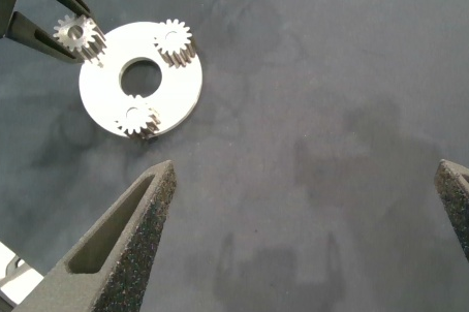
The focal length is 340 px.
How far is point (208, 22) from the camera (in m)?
0.40
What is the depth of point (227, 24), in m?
0.40
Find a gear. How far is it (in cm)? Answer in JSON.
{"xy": [174, 40], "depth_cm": 36.5}
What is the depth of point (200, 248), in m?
0.35
